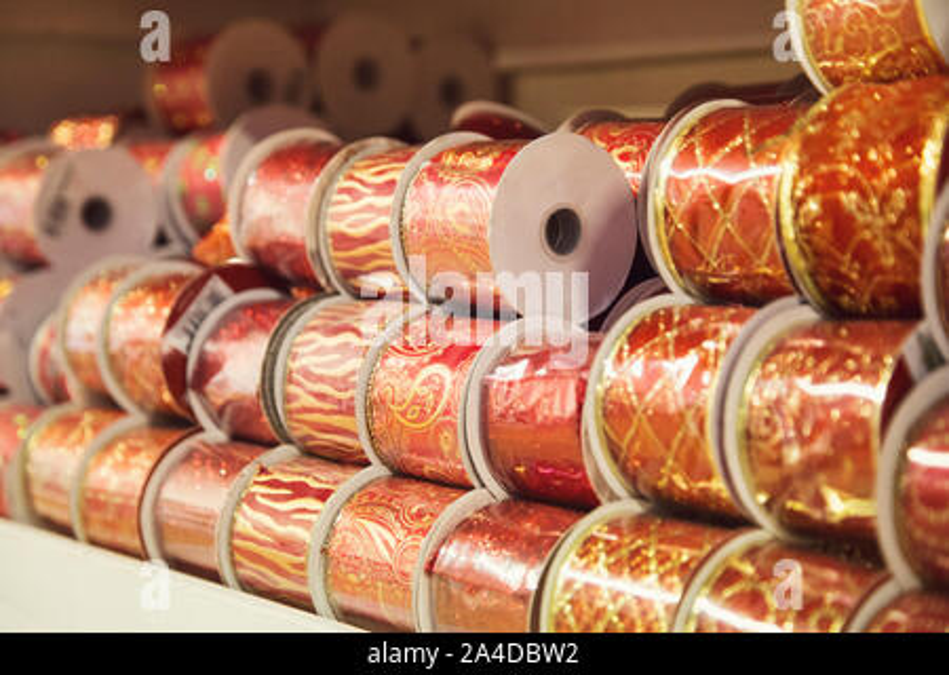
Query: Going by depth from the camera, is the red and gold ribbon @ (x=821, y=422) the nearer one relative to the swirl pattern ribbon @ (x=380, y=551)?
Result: yes
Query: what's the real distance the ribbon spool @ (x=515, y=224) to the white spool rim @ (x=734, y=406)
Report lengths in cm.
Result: 12.8
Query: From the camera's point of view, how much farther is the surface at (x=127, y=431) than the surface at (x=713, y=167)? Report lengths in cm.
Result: 24.3
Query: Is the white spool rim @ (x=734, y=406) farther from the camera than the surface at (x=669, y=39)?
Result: no
